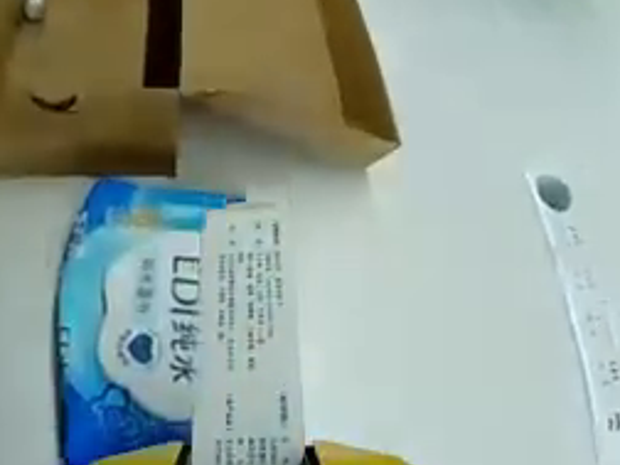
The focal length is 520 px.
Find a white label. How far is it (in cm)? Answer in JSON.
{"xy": [249, 436], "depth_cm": 11.5}
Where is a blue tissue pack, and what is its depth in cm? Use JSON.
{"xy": [129, 321], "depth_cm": 27.4}
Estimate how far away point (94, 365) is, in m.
0.259
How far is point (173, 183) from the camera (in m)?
0.367
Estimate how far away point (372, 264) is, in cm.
35.8
